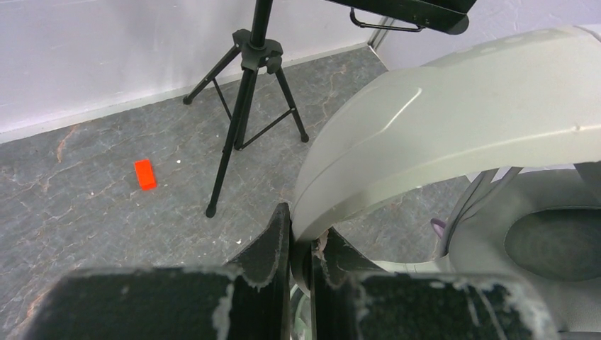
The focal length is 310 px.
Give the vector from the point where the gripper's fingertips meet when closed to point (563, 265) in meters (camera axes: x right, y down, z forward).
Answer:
(0.138, 0.031, 0.011)

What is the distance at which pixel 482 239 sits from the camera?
185 millimetres

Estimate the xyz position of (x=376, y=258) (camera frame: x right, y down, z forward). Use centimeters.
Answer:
(15.1, 18.6, 64.8)

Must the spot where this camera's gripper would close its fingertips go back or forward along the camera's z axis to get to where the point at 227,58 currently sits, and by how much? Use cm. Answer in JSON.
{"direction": "forward", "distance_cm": 31.4}

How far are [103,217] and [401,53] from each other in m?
0.843

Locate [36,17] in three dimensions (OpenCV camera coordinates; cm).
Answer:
(-38.2, -21.8, 43.2)

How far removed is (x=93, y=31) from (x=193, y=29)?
165mm

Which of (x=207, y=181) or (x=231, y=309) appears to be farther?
(x=207, y=181)

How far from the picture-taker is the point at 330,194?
0.088 metres

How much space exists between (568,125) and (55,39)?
629 mm

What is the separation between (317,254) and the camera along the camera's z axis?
0.087m

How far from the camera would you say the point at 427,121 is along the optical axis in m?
0.075

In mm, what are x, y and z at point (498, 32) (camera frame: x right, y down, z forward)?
(420, -300, 658)

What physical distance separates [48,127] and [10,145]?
64 mm

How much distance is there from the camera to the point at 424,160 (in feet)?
0.231

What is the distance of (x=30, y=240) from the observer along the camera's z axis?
496 mm

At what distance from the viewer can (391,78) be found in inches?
3.65

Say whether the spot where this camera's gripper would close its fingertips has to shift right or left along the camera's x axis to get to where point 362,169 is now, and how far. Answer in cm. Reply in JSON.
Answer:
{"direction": "right", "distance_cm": 1.7}

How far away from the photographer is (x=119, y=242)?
0.530 metres

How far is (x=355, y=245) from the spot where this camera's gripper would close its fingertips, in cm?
52.8

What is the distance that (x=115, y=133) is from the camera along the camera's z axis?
0.605 metres

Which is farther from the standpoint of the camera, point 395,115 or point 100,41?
point 100,41

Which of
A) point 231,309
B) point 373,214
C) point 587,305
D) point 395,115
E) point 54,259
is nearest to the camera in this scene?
point 231,309

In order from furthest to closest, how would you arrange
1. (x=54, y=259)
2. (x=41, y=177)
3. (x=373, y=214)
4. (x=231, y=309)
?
1. (x=373, y=214)
2. (x=41, y=177)
3. (x=54, y=259)
4. (x=231, y=309)

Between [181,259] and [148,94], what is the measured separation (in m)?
0.361

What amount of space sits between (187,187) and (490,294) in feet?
2.040

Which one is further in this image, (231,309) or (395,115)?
(395,115)
